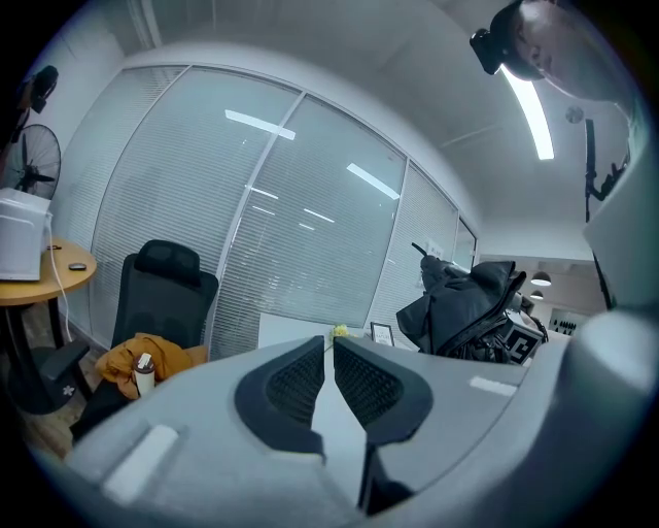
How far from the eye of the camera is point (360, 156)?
1101mm

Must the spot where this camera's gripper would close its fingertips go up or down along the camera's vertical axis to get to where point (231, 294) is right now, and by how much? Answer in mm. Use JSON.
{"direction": "down", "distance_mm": 143}

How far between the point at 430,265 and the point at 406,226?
3.976 ft

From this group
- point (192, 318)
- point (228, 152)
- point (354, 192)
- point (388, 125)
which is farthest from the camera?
point (388, 125)

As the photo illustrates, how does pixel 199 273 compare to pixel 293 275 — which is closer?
pixel 199 273

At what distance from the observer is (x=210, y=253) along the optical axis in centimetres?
76.9

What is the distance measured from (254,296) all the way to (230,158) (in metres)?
0.88

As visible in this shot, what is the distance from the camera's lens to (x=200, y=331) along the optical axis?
60.1 cm

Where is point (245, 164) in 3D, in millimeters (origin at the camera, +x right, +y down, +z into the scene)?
(-520, -602, 801)

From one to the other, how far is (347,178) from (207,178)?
93.6 centimetres

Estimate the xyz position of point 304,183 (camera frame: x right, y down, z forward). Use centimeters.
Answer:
(-16.6, -51.7, 94.9)

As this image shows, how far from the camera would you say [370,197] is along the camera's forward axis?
45.37 inches

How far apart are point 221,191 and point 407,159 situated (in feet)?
5.34

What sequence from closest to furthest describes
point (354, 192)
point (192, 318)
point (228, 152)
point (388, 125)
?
1. point (192, 318)
2. point (228, 152)
3. point (354, 192)
4. point (388, 125)

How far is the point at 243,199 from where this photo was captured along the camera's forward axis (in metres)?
0.81

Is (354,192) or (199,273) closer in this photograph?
(199,273)

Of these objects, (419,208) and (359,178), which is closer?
(359,178)

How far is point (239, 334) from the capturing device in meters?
0.86

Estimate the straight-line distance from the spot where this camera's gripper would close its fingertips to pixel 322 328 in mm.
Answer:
951

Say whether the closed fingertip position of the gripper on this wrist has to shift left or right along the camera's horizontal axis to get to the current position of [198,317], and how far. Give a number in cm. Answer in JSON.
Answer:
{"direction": "left", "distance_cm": 66.6}

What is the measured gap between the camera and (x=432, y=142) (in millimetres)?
1515

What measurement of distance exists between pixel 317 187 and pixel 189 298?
39.31 inches

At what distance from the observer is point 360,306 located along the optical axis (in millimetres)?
1181

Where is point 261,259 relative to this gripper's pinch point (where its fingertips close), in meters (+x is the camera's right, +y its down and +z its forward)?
(-0.419, -0.068, 0.776)

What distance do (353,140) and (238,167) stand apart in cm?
90.2

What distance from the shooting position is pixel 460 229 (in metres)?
1.88

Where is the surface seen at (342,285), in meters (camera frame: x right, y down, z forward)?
(0.091, 0.168, 1.104)
